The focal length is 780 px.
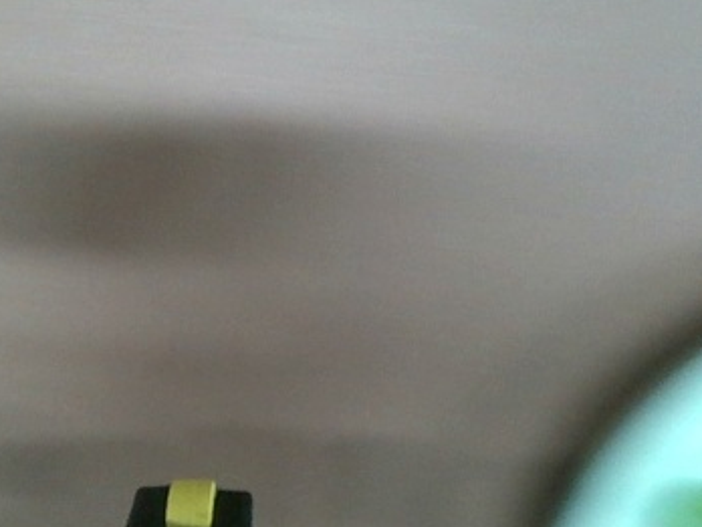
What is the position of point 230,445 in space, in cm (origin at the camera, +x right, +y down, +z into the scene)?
(-3.1, 4.6, 19.6)

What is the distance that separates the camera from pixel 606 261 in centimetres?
20.0

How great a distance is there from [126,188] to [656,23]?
0.128 metres

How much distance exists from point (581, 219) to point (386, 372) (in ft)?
0.197

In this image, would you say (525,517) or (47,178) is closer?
(47,178)

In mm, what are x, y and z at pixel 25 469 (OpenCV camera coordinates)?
(-82, 52, 189)

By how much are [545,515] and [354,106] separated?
11.9cm

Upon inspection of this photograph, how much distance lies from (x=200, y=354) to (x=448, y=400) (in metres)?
0.064

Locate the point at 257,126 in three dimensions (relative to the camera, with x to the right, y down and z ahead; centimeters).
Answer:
(-2.2, -3.2, 17.9)

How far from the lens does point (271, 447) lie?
198mm

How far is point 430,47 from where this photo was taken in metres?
0.182

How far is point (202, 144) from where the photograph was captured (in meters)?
0.178

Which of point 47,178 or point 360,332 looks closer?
point 47,178

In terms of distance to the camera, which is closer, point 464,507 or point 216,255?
point 216,255

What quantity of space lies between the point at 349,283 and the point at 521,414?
0.186 ft

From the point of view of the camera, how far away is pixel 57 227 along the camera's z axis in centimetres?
17.7

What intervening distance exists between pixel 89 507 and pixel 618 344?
0.140 meters

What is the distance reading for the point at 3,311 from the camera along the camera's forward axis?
7.06 inches

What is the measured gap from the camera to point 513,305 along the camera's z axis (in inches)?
7.82

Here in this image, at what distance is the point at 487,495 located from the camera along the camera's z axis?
0.687 feet

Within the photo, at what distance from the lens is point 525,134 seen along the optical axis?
190 millimetres
